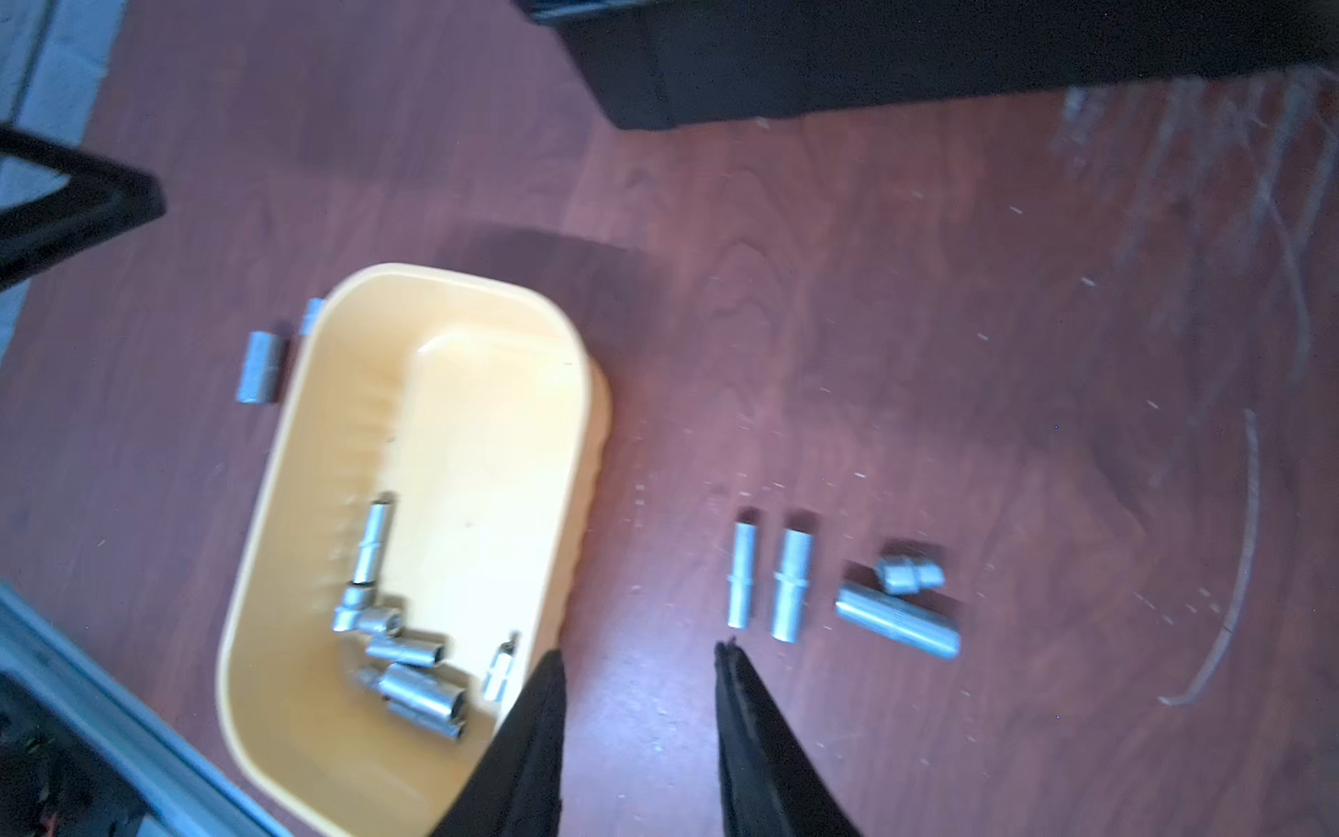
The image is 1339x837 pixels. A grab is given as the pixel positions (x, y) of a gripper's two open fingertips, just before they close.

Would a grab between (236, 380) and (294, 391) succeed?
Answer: Yes

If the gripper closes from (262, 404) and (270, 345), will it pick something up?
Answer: No

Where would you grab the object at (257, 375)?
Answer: [[244, 434], [290, 306]]

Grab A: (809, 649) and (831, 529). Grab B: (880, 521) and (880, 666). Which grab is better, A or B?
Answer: B

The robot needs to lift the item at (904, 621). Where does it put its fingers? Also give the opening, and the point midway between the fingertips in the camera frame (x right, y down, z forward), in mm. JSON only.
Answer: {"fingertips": [[882, 658], [909, 527]], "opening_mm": 56, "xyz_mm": [110, 75, 212]}

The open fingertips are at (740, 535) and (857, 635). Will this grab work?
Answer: No

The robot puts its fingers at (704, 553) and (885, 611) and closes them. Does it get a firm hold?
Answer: No

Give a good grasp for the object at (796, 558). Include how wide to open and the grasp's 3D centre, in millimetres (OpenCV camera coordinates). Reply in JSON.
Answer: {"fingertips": [[773, 677], [807, 487]], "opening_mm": 85, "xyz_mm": [66, 75, 225]}

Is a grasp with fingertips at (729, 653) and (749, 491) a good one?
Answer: Yes

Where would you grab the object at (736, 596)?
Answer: [[739, 640], [744, 504]]

